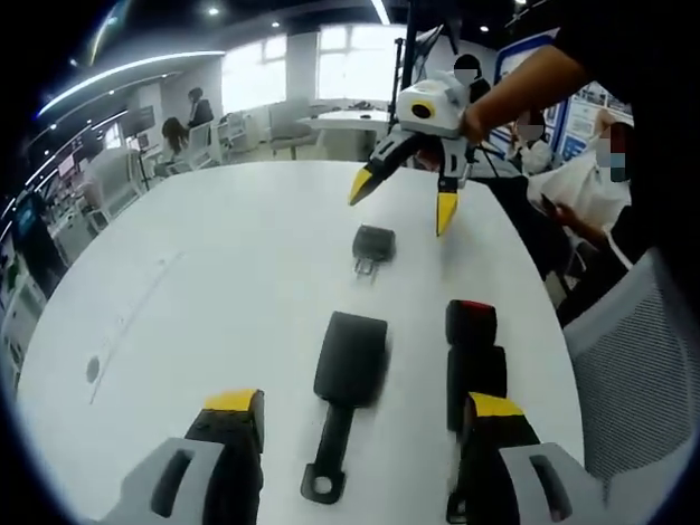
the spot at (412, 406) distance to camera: 0.162 m
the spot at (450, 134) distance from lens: 0.234 m
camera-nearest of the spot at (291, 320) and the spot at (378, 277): The spot at (291, 320)
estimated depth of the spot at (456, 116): 0.214 m
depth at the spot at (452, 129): 0.224 m
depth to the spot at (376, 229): 0.305 m
